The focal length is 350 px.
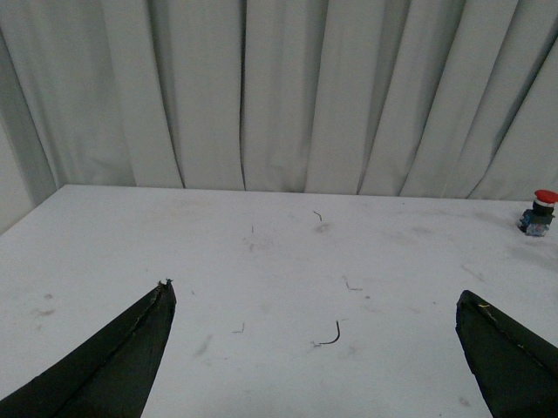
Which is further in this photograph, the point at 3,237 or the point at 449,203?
the point at 449,203

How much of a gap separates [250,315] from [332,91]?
0.371 metres

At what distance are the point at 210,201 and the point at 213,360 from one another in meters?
0.347

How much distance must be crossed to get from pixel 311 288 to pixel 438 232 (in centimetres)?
27.7

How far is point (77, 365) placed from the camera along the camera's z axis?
0.067 m

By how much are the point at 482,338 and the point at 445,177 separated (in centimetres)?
64.2

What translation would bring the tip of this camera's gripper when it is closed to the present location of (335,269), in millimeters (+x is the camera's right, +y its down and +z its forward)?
(72, 59, 403)

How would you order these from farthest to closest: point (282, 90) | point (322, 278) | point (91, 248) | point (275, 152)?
point (275, 152), point (282, 90), point (91, 248), point (322, 278)

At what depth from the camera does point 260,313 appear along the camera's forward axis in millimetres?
427

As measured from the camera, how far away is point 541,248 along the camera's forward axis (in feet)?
1.874

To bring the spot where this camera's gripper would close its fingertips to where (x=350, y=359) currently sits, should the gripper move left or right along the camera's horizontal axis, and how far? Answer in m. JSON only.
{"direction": "right", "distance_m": 0.069}

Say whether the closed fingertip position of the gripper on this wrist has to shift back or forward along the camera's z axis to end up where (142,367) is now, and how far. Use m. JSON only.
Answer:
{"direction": "back", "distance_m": 0.019}

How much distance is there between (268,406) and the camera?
329 mm

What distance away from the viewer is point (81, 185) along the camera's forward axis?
704mm

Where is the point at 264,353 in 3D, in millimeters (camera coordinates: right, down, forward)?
(-16, 152, 379)

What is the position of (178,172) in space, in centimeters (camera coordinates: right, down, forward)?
(-19.7, -8.1, 67.8)

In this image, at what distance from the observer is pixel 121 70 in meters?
0.549

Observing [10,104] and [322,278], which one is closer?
[322,278]

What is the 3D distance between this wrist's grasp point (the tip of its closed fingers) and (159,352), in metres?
0.045

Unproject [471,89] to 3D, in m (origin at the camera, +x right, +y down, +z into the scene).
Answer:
(0.305, -0.199, 0.549)

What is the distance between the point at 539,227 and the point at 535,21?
0.326 metres

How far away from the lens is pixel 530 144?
2.036ft

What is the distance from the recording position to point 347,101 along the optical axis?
1.874 ft

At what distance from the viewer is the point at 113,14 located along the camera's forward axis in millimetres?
504

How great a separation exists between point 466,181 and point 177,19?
58.6cm

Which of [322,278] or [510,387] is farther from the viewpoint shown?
[322,278]

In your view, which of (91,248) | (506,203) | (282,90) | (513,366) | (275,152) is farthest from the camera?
(506,203)
